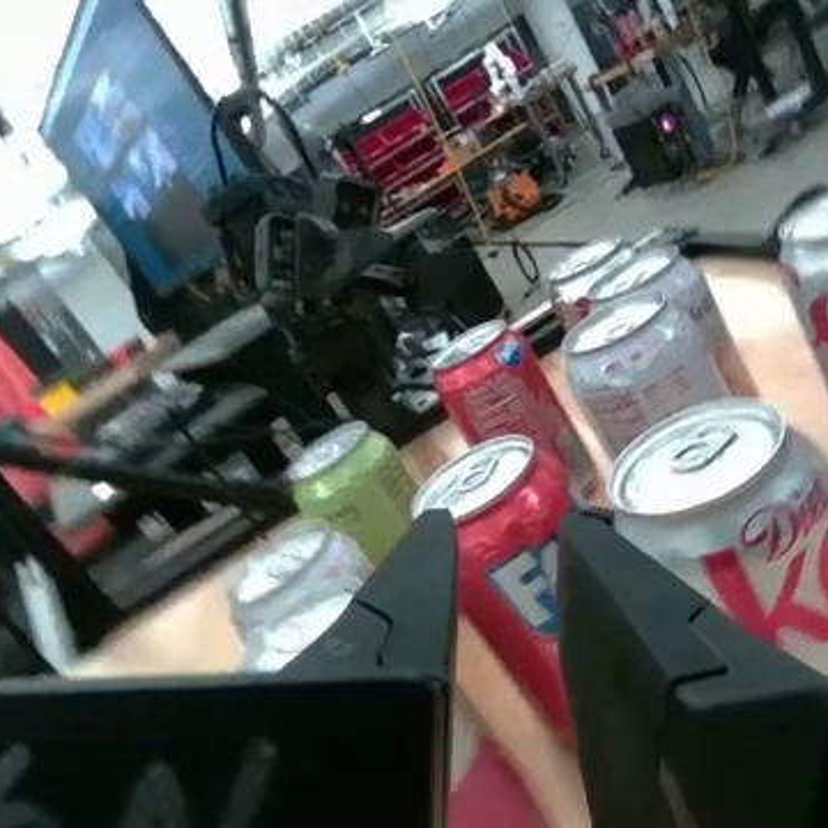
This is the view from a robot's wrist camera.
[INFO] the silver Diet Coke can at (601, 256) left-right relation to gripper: Right
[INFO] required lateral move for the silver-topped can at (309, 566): Left
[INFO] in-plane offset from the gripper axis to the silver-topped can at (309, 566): Left by 0.062 meters, down by 0.102 meters
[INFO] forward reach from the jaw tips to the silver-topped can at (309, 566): 0.157 meters
